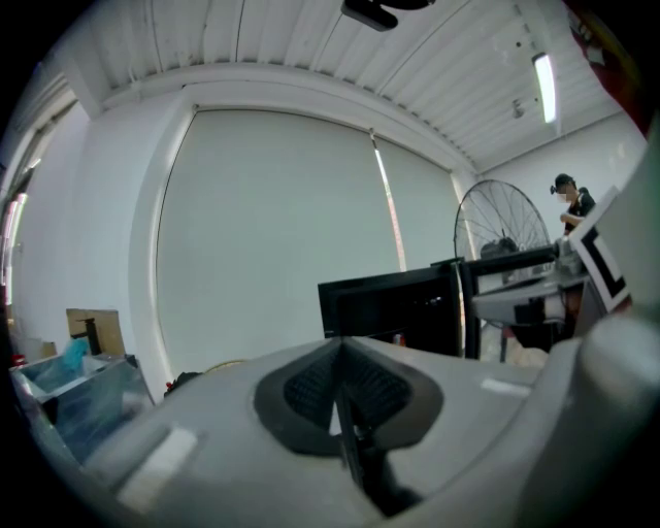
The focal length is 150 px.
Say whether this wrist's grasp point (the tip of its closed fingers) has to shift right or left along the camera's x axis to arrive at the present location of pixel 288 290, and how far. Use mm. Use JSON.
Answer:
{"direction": "left", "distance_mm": 296}

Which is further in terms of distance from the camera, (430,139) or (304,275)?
(430,139)

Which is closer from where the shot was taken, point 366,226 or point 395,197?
point 366,226

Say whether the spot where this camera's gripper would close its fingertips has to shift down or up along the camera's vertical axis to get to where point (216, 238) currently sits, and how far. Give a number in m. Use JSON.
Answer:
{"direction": "up", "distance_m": 0.187}

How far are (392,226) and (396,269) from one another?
38.6 cm

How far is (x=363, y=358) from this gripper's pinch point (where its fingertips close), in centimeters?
2.9

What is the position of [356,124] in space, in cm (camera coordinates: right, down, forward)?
(21.3, -145.2, 130.9)

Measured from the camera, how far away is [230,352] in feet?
2.341

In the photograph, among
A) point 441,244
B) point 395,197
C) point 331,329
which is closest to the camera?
point 331,329

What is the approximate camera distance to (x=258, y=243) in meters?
0.865

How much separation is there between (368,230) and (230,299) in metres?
1.064

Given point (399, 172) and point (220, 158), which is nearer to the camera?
point (220, 158)

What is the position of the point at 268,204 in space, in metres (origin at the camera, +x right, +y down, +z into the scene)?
(-0.434, -0.367, 0.917)

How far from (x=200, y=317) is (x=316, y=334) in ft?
2.288

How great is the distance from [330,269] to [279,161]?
34.43 inches

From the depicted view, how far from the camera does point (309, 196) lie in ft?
3.409

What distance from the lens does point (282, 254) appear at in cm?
91.5

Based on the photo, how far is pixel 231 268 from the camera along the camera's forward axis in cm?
78.7

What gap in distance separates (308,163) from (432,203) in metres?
1.519

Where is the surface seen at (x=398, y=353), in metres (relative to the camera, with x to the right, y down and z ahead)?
(0.036, 0.053, 0.078)

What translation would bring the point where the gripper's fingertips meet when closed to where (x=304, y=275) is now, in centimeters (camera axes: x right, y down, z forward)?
(-20.4, 3.7, 84.2)

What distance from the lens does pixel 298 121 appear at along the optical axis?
3.587 feet

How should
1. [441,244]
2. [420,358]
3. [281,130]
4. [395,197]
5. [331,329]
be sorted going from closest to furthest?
1. [420,358]
2. [331,329]
3. [281,130]
4. [395,197]
5. [441,244]

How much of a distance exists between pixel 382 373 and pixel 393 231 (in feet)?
4.497

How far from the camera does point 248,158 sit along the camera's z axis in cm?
89.0

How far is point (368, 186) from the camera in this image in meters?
1.273

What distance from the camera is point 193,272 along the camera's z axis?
695 mm
